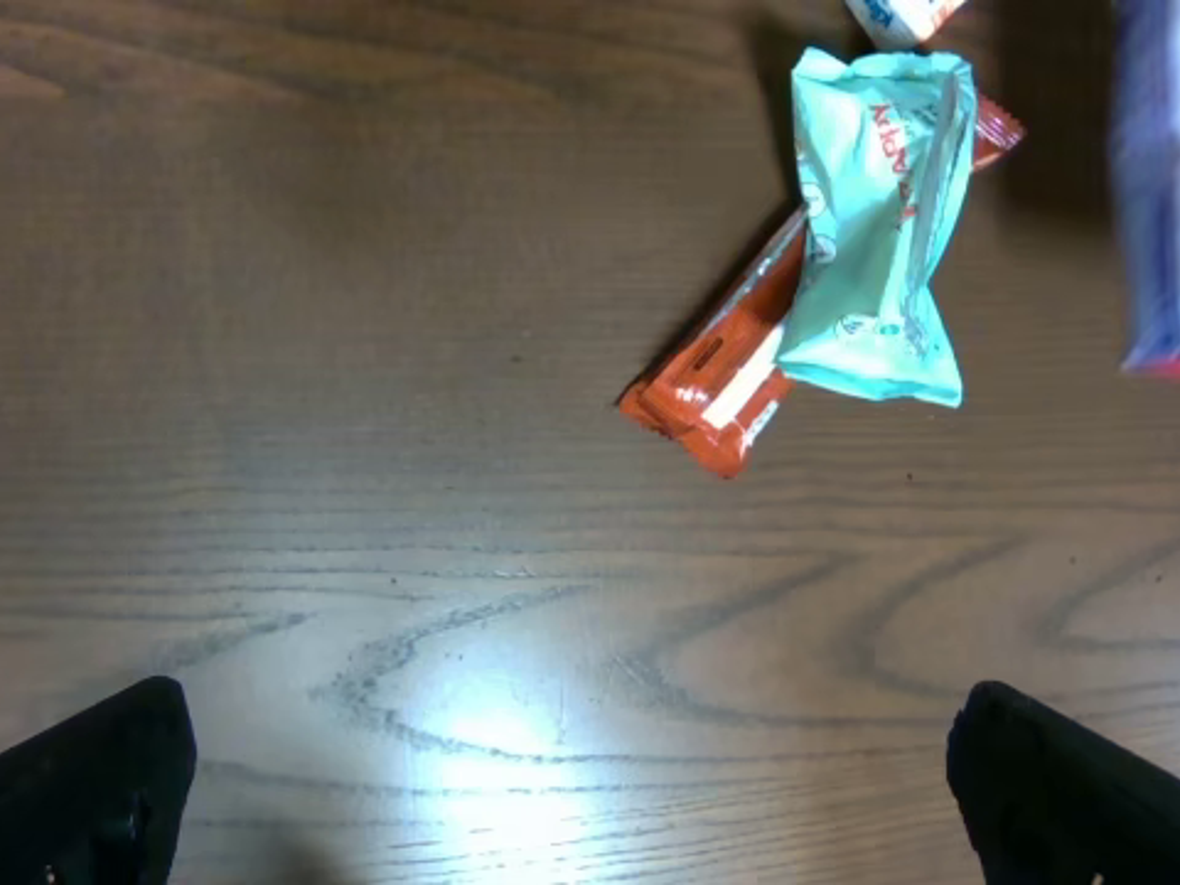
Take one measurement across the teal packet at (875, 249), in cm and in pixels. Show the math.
True span: about 12.1 cm
Opposite edges: (869, 398), (885, 54)
Apparent span = sqrt((885 - 869)^2 + (398 - 54)^2) = 344 px
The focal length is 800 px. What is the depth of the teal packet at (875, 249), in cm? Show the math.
Depth = focal length * true span / apparent span = 800 * 12.1 / 344 = 28.1 cm
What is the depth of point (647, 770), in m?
0.328
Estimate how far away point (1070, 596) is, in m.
0.358
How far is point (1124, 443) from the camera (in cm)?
35.4
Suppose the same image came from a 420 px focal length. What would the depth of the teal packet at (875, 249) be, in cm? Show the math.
Depth = focal length * true span / apparent span = 420 * 12.1 / 344 = 14.8 cm
